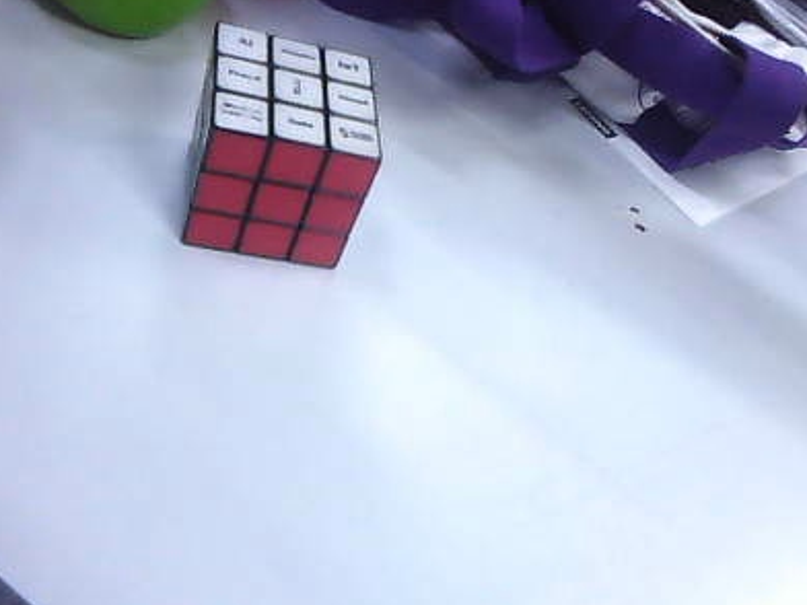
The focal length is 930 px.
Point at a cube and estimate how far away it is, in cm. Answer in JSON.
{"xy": [287, 140], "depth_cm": 29.2}
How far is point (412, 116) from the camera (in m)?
0.422
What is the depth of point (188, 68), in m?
0.387
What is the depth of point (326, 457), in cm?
29.2
